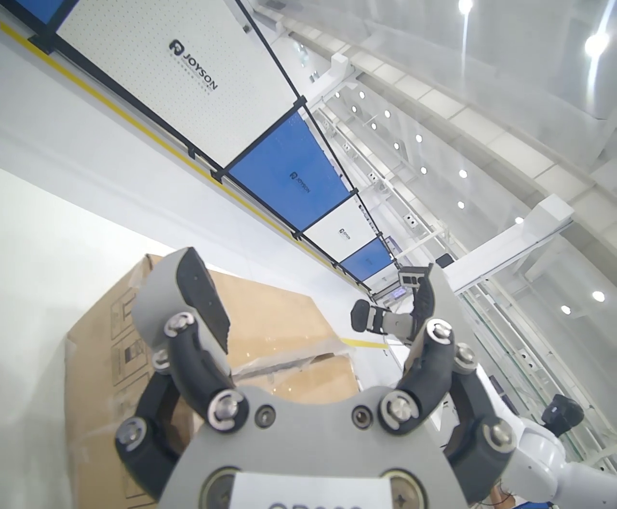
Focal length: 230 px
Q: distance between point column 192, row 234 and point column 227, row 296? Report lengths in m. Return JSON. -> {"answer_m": 1.53}
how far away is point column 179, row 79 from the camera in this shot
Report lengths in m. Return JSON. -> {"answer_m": 1.69}
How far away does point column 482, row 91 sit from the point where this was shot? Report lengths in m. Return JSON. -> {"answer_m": 4.31}
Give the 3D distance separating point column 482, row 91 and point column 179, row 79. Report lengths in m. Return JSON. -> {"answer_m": 5.44}
